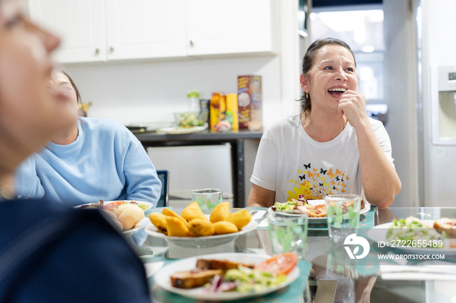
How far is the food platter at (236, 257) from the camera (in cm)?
74.5
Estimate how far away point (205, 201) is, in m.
1.346
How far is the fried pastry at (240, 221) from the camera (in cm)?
106.6
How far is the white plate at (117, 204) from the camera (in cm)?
150.3
